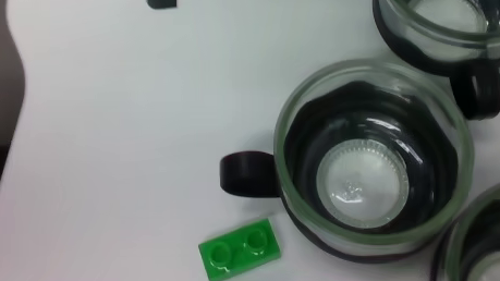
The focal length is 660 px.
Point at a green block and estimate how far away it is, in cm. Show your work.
Location: (245, 248)
Endpoints: (204, 265), (275, 237)
Apparent size = sqrt((275 - 204)^2 + (265 - 237)^2) = 76 px
Actual size: about 3.1 cm
Distance from the camera = focal length * actual size / apparent size = 660 * 3.1 / 76 = 26.9 cm
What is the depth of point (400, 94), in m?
0.276
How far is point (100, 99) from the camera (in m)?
0.315
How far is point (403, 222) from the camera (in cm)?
27.8
